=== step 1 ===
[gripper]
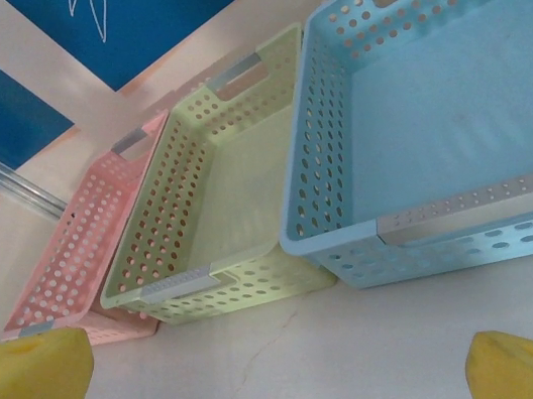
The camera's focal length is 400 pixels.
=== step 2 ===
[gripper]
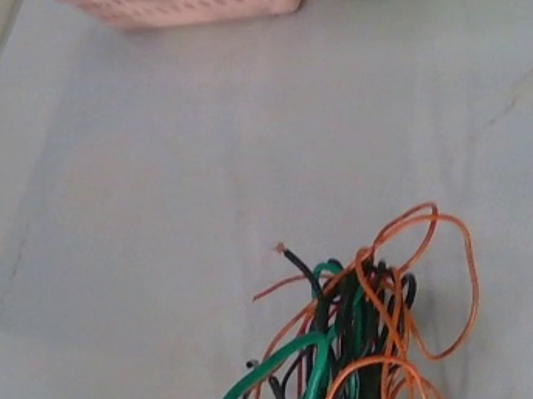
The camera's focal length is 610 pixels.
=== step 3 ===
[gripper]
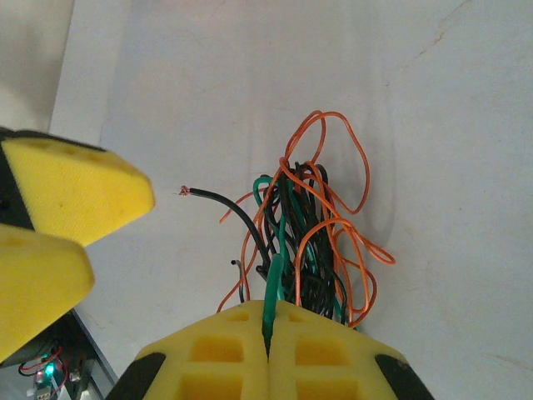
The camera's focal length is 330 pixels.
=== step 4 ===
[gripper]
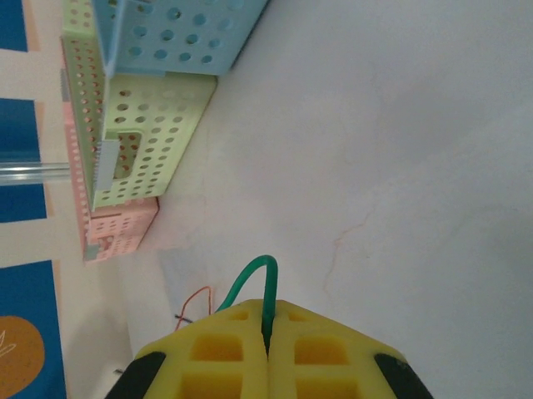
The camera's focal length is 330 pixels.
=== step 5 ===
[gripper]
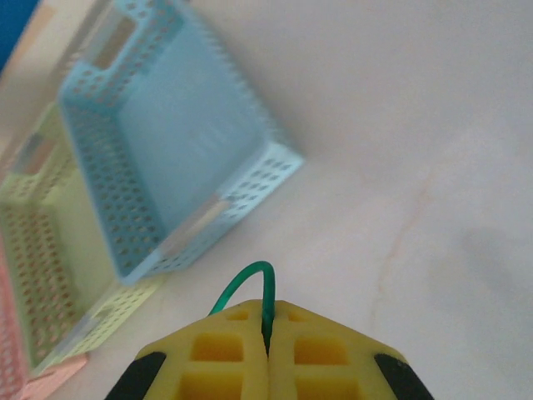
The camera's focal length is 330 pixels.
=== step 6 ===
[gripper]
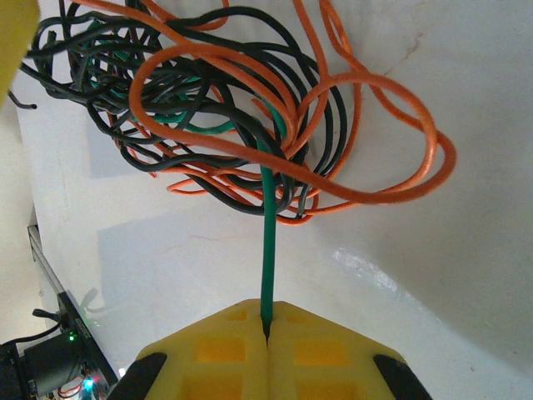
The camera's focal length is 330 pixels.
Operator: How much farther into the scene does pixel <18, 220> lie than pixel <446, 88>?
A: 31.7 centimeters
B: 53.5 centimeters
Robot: B
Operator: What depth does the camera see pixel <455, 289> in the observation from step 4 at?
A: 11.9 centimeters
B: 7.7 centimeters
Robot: A
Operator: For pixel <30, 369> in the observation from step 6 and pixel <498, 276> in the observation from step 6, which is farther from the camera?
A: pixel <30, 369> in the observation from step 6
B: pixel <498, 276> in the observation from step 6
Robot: A
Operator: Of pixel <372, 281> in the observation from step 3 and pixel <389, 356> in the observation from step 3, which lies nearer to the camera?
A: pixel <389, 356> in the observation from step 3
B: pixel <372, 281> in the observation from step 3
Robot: A
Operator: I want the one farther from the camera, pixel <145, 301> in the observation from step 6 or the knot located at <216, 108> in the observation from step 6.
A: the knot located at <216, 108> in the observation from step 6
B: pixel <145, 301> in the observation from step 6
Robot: B
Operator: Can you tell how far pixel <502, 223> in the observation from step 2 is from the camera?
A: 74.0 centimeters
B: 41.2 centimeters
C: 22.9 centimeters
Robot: C
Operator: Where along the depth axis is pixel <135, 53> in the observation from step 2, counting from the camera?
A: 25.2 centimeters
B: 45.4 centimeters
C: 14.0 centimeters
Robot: B
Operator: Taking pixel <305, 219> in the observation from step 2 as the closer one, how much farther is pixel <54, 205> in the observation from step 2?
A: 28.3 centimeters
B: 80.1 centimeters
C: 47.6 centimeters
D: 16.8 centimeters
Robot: D
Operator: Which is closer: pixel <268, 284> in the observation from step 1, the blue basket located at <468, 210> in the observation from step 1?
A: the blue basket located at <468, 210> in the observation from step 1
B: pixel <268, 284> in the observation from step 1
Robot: A
